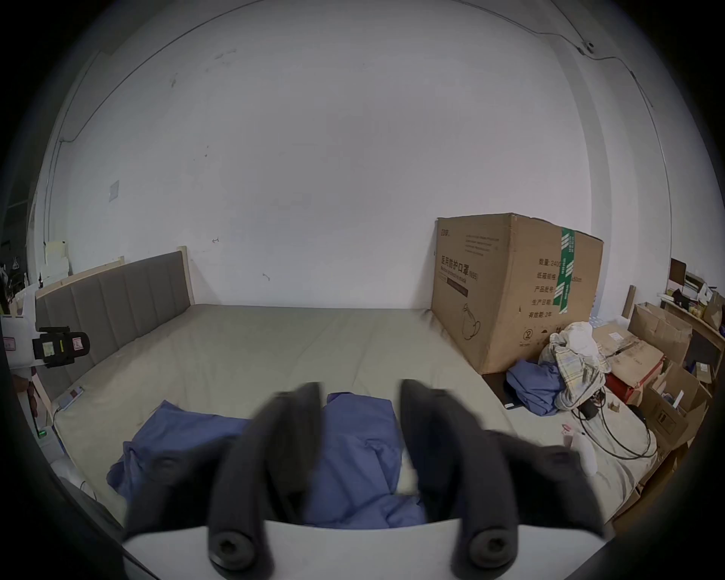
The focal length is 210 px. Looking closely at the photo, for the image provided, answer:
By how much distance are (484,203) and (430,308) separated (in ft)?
2.241

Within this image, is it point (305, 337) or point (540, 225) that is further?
point (305, 337)

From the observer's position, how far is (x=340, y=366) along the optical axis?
25.46 inches

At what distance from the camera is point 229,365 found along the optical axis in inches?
23.55

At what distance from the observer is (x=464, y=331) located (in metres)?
0.749

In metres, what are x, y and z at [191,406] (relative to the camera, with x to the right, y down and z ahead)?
(-0.458, 0.308, 0.396)

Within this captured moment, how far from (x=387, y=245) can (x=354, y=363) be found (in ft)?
2.144

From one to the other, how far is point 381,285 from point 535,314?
766 millimetres

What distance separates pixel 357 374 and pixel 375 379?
59mm

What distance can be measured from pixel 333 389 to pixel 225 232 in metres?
1.060

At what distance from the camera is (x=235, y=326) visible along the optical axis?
87.5 cm

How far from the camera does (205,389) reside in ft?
1.537

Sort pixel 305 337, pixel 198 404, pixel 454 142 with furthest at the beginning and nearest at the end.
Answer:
1. pixel 454 142
2. pixel 305 337
3. pixel 198 404

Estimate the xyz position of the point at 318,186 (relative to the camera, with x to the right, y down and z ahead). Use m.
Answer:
(-0.224, -0.530, 0.999)

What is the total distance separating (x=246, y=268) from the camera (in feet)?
3.640

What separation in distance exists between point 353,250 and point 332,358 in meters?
0.598

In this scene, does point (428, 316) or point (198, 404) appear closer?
point (198, 404)

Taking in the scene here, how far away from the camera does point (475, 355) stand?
64.3cm

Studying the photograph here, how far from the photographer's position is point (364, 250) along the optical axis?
109.7 cm

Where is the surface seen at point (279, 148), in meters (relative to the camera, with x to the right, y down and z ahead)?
(-0.446, -0.756, 0.929)

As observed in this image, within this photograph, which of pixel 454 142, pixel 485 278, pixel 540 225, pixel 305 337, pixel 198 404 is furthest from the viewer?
pixel 454 142

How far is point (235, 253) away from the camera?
1.084 m
